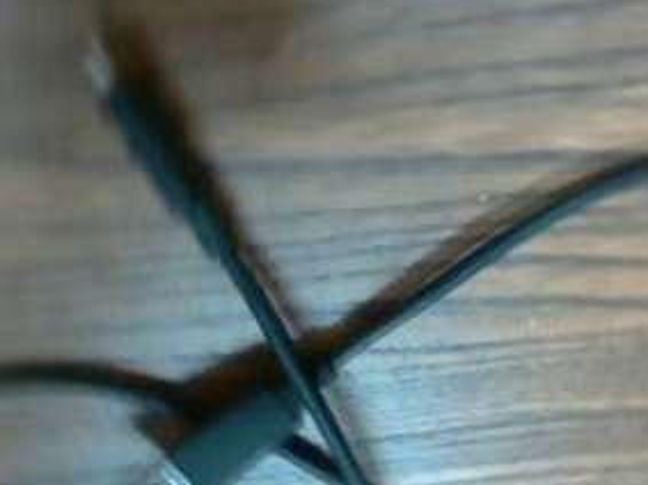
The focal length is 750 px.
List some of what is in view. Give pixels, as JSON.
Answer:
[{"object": "longer cable", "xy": [289, 362]}]

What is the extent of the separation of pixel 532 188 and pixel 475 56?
0.093 ft

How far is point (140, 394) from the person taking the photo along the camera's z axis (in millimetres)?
156

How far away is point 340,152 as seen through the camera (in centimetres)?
13.9

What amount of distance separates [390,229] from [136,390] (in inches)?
2.45

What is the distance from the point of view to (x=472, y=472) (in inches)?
6.70

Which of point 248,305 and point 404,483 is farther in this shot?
point 404,483

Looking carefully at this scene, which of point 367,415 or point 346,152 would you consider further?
point 367,415

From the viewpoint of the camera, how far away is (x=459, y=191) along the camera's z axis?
143 mm

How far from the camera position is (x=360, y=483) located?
0.546 feet

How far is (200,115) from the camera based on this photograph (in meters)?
0.14

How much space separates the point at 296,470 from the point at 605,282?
8.0 centimetres

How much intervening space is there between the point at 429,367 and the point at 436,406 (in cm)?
1.1

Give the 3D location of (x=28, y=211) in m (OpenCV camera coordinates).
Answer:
(-0.054, -0.005, 0.140)

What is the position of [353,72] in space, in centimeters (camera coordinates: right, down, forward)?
(0.6, -3.0, 13.4)

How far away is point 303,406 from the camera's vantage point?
0.16 meters

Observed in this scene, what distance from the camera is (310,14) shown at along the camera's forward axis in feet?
0.43
